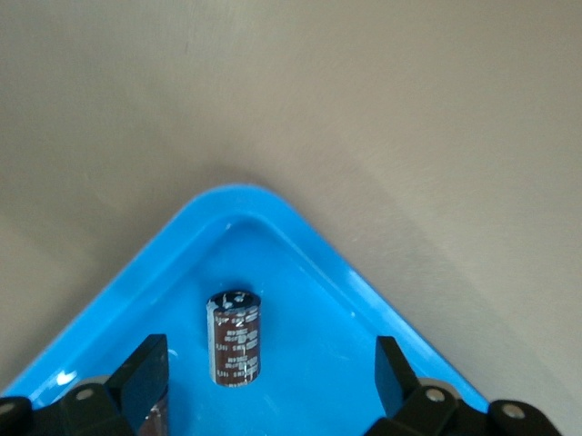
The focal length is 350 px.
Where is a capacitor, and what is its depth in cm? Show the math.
Location: (233, 311)
Endpoints: (233, 291), (233, 386)
Apparent span = 386 - 291 = 95 px
Real span ≈ 4.9 cm
Distance from the camera = focal length * real span / apparent span = 350 * 4.9 / 95 = 18.1 cm
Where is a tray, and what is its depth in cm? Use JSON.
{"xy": [237, 236], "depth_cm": 19.8}
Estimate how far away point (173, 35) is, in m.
0.180
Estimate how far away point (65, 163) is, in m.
0.193
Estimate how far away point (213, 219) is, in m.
0.167
